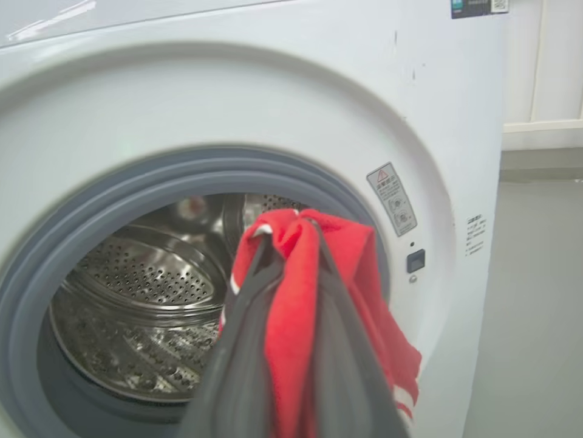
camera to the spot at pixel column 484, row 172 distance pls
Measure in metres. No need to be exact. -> about 0.29 metres
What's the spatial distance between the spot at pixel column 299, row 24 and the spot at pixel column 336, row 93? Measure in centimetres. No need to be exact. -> about 5 centimetres
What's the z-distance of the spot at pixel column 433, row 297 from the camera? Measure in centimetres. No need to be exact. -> about 35 centimetres
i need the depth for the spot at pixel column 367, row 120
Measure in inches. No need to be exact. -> about 9 inches
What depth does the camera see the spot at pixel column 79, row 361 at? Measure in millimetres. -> about 320 millimetres
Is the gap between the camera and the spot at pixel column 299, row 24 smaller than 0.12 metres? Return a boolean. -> false
